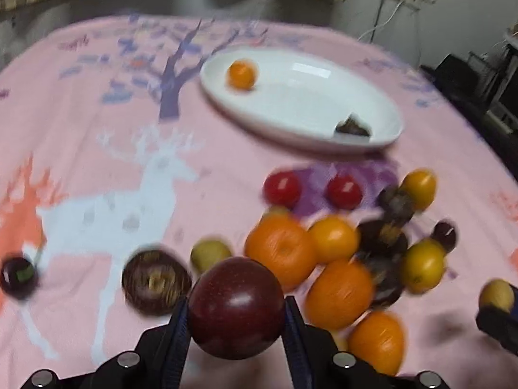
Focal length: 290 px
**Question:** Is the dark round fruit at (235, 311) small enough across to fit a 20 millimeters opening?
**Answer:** No

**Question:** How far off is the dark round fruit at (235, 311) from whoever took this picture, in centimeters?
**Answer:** 9.5 centimeters

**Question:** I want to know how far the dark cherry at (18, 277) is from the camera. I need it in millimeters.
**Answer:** 144 millimeters

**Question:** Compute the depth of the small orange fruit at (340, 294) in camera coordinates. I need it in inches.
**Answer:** 5.9 inches

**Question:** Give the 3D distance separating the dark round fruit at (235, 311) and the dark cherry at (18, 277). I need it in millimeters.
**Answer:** 143 millimeters

